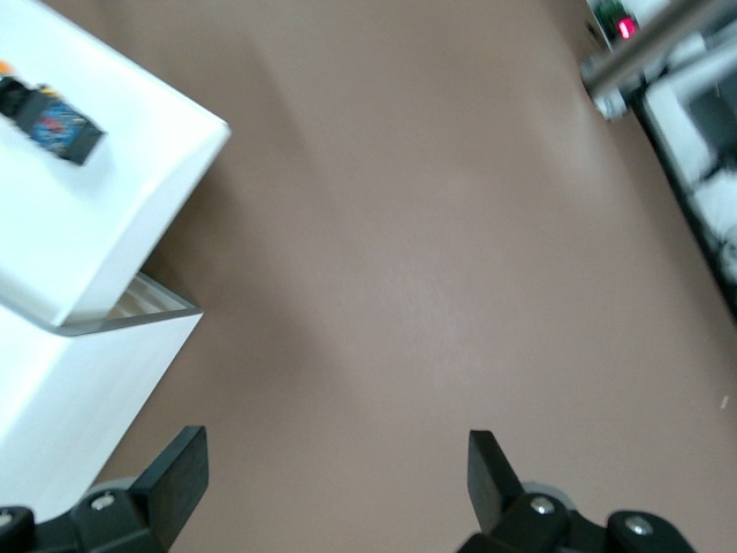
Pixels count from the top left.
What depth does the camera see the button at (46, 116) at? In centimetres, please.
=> 31.0 cm
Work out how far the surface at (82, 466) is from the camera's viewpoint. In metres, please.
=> 0.444 m
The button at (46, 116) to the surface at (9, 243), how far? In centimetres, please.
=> 10.0 cm
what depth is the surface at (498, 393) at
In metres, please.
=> 0.561 m
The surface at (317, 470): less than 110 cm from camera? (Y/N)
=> Y
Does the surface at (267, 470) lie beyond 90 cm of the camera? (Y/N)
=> N
